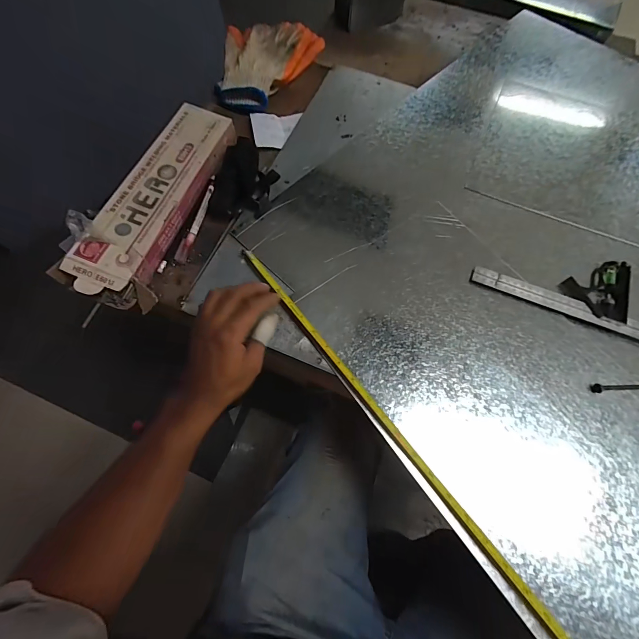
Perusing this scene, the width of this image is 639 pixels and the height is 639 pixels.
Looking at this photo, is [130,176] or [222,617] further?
[130,176]

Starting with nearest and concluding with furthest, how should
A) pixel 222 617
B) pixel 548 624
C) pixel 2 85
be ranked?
1. pixel 548 624
2. pixel 222 617
3. pixel 2 85

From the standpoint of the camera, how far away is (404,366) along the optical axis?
0.397m

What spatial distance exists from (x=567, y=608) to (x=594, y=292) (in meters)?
0.364

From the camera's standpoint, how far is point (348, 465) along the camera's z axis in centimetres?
49.4

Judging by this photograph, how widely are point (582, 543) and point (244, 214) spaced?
557 mm

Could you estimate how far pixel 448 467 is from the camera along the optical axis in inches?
13.96

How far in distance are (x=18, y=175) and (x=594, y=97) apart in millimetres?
1847

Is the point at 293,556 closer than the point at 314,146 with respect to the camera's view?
Yes

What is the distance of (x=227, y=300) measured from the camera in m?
0.363

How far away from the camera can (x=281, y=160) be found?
1.716 ft

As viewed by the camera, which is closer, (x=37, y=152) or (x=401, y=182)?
(x=401, y=182)

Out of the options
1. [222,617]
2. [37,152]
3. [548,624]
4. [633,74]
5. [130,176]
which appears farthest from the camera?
[37,152]

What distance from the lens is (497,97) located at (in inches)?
23.25

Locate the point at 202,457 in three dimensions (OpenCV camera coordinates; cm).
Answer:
(-34.6, 40.7, 95.7)

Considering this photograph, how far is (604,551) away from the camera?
0.324 meters

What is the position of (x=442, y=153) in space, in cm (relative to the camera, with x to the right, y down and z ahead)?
(20.1, -27.1, 52.9)

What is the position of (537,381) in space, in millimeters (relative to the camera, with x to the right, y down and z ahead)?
(263, 75, 391)

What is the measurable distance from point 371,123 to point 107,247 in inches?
17.96

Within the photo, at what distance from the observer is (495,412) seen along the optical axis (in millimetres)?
374

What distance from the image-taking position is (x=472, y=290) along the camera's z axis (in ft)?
1.431

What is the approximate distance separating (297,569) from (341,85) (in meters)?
0.769

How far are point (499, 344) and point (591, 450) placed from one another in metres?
0.145
